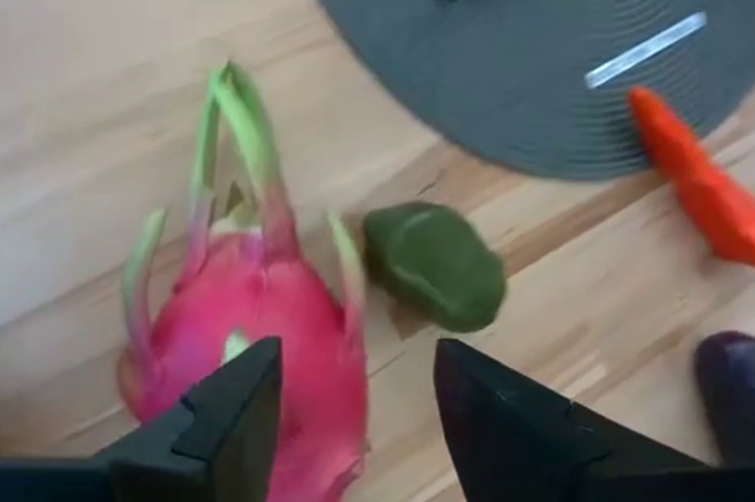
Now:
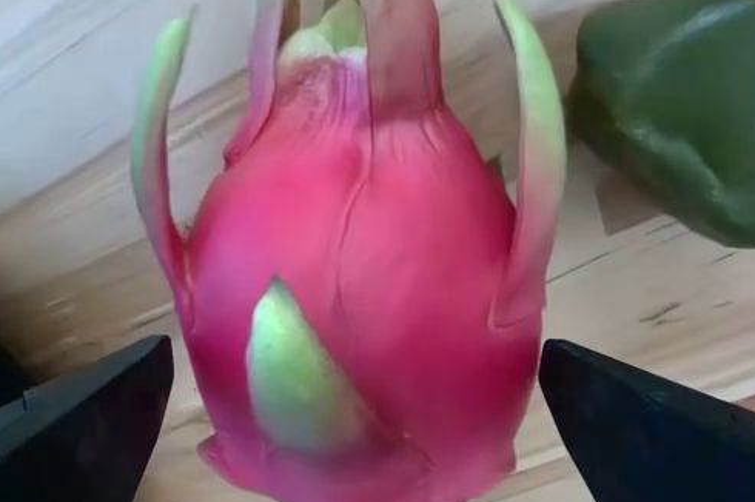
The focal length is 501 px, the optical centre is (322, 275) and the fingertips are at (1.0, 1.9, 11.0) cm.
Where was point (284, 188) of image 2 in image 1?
[224, 298]
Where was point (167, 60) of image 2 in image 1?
[153, 232]
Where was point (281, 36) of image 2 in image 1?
[209, 222]
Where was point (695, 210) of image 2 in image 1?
[438, 313]
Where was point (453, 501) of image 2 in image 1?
[332, 477]
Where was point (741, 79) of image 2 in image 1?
[438, 245]
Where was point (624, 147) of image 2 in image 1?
[396, 282]
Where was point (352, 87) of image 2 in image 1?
[253, 246]
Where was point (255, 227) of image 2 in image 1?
[208, 319]
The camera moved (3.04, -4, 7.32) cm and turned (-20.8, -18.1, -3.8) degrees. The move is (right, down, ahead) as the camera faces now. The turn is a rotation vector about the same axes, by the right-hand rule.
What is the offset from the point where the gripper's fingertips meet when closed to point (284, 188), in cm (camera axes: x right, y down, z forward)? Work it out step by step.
Match in image 1: (224, 298)
Lens distortion: small
Corrected for the turn = (224, 298) rotated by (20.8, 18.1, 3.8) degrees = (390, 108)
Disparity in x = 390 − 284 = 106 px
Pixels from centre = 390 − 322 = 68 px
Depth = (focal length × move right − pixels from centre × move ahead) ÷ disparity = (501 × 3.04 − 68 × 7.32) ÷ 106 = (1523.04 − 497.76) ÷ 106 = 1025.28 ÷ 106 = 9.7 cm
Right of the camera = (x − centre x) × depth ÷ focal length = (284 − 322) × 9.7 ÷ 501 = -0.7 cm
Down from the camera = (y − centre y) × depth ÷ focal length = (188 − 275) × 9.7 ÷ 501 = -1.7 cm
From the fingertips = (right, down, depth) − fingertips = (-0.7, -1.7, 9.7) − (1.0, 1.9, 11.0) = (-1.7, -3.6, -1.3) cm
Would the fingertips close on that exact spot? no
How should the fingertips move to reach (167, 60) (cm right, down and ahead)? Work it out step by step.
Match in image 1: (153, 232)
Lens distortion: small
Corrected for the turn = (153, 232) rotated by (20.8, 18.1, 3.8) degrees = (320, 34)
Disparity in x = 320 − 167 = 153 px
Pixels from centre = 320 − 322 = -2 px
Depth = (focal length × move right − pixels from centre × move ahead) ÷ disparity = (501 × 3.04 − (-2) × 7.32) ÷ 153 = (1523.04 − (-14.64)) ÷ 153 = 1537.68 ÷ 153 = 10.1 cm
Right of the camera = (x − centre x) × depth ÷ focal length = (167 − 322) × 10.1 ÷ 501 = -3.1 cm
Down from the camera = (y − centre y) × depth ÷ focal length = (60 − 275) × 10.1 ÷ 501 = -4.3 cm
From the fingertips = (right, down, depth) − fingertips = (-3.1, -4.3, 10.1) − (1.0, 1.9, 11.0) = (-4.1, -6.2, -0.9) cm
Would the fingertips close on that exact spot? no
